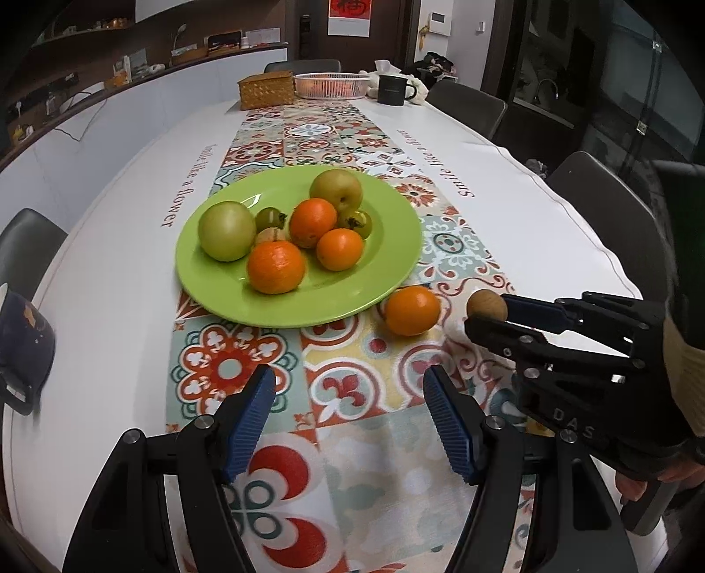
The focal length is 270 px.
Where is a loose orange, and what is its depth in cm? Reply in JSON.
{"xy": [413, 309], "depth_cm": 16.5}
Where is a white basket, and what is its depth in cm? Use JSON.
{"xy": [330, 85], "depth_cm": 61.3}
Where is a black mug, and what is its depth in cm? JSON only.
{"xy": [395, 90], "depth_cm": 61.4}
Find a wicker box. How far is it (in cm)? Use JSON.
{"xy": [265, 90], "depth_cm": 56.5}
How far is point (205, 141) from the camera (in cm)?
43.1
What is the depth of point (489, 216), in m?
0.29
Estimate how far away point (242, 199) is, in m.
0.26
